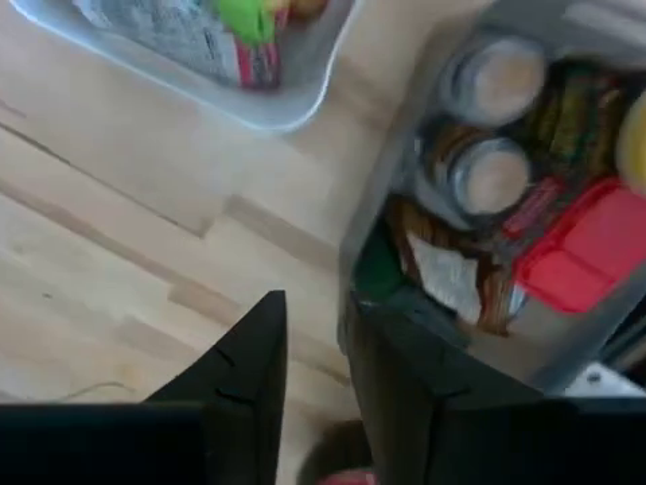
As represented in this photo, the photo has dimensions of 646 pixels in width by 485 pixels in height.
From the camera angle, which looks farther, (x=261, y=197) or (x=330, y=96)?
(x=261, y=197)

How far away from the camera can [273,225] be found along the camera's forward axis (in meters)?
0.295

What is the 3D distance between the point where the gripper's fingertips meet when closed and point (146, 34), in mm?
130

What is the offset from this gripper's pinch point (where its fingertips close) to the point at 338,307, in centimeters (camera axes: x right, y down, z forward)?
(1.0, 3.1, 21.9)

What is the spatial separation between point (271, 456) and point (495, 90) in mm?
183

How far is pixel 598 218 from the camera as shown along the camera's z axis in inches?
8.14

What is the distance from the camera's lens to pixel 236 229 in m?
0.295

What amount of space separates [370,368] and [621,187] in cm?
17.2

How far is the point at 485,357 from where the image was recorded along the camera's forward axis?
358mm

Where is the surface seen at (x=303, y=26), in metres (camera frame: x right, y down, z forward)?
(-0.010, -0.107, 0.216)

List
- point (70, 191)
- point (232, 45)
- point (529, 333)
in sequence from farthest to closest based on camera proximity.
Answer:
point (529, 333)
point (70, 191)
point (232, 45)

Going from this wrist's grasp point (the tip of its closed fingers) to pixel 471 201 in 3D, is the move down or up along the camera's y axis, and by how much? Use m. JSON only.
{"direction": "up", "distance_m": 0.038}

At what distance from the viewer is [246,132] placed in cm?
26.5

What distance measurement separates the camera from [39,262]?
29.6cm

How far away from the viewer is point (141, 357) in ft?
1.118

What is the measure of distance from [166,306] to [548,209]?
0.255m

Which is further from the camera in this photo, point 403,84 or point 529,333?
point 529,333

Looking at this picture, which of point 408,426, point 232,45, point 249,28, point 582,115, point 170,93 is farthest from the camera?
point 170,93

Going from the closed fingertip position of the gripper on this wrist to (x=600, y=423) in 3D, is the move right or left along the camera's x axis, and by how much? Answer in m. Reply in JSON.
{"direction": "right", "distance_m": 0.022}

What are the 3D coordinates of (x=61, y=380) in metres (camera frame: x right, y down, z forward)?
(-0.220, 0.116, 0.346)

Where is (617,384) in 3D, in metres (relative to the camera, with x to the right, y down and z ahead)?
(0.217, 0.106, 0.345)

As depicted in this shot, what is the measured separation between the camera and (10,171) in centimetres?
26.5

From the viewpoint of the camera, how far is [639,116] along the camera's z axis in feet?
0.545

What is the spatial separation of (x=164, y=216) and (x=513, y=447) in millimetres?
275

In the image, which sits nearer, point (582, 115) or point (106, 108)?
point (582, 115)

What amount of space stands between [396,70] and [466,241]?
0.352 feet

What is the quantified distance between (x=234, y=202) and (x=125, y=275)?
10.0cm
